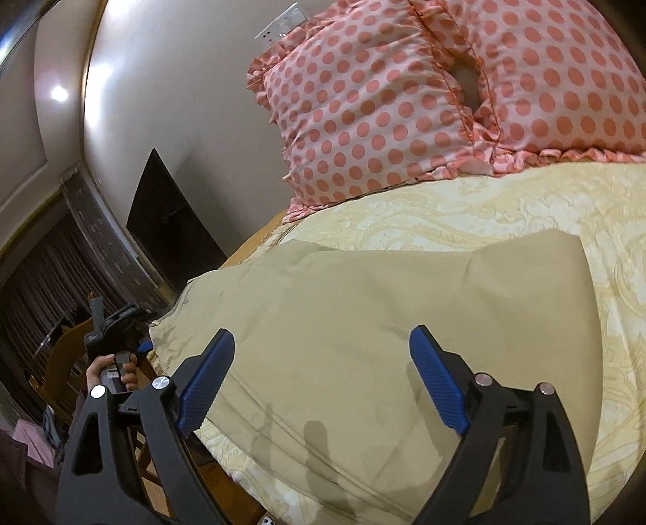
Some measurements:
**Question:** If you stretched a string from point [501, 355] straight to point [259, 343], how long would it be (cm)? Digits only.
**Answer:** 21.3

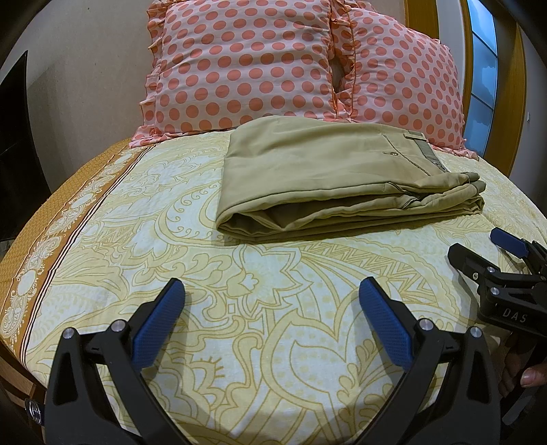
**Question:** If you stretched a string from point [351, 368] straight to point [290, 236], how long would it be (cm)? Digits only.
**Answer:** 9.6

